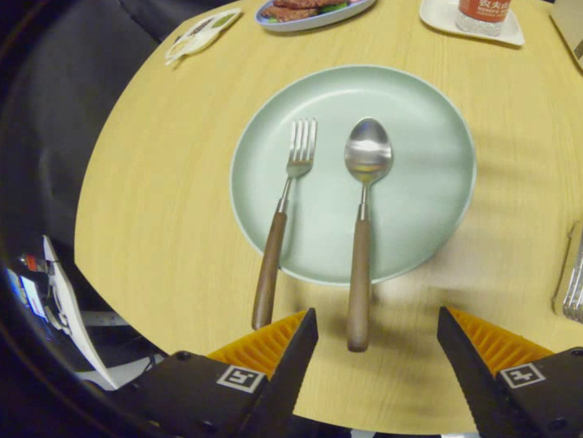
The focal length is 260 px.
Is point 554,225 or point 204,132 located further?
point 204,132

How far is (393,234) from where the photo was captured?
7.24 inches

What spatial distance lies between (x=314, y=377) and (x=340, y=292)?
0.103m

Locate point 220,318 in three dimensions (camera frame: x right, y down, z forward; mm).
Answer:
(-82, 116, 247)

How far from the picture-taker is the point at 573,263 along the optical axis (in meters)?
0.104

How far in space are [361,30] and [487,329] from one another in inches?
15.10

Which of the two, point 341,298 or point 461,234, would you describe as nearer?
point 461,234

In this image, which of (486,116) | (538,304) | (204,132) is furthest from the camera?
(204,132)

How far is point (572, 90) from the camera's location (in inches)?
4.69

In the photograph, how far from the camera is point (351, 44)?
0.245 m

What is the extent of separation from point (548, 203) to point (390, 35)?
28.8 centimetres

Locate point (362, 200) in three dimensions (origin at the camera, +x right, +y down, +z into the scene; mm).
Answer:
(53, -16, 188)

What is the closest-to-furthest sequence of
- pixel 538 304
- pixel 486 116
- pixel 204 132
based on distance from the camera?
pixel 538 304 < pixel 486 116 < pixel 204 132

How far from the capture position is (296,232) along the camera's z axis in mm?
219

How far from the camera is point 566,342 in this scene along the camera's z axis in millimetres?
100

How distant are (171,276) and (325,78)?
0.989 ft

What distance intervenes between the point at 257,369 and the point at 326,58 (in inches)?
13.09

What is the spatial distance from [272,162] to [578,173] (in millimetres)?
294

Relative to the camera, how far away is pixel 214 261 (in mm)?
258

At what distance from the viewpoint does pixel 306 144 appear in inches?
9.01

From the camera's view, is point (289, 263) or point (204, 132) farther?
point (204, 132)

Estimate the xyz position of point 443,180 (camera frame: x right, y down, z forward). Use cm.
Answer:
(11.4, -3.3, 17.1)

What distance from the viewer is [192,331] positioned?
10.35 inches
